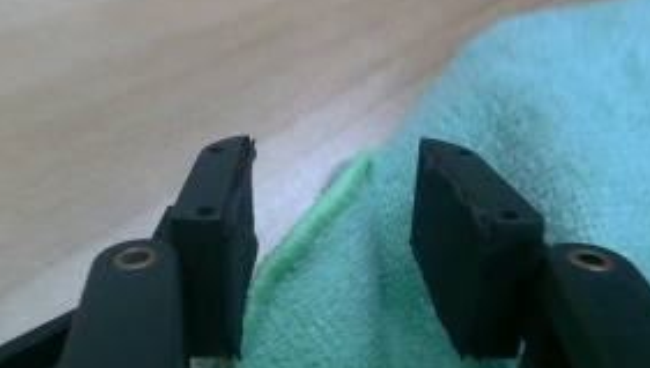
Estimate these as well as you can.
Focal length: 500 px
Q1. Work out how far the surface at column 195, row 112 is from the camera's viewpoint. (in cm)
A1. 14.3 cm.

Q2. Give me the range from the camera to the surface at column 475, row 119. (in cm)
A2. 12.5 cm.

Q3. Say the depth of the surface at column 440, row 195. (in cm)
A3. 9.3 cm.

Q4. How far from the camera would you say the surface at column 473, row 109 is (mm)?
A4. 127 mm.

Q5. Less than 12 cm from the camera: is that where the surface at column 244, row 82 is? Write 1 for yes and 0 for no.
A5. 0

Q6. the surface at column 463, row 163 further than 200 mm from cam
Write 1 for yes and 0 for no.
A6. 0

